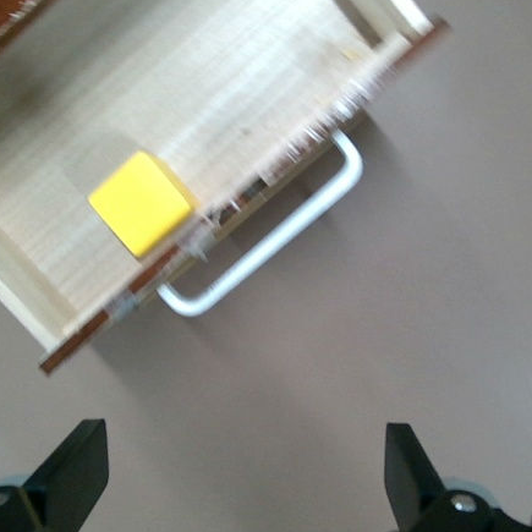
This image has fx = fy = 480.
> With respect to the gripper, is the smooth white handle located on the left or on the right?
right
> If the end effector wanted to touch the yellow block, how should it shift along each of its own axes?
left: 3.0 inches; up: 3.2 inches; forward: 6.0 inches
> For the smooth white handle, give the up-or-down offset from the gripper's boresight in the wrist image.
up: 3.8 inches
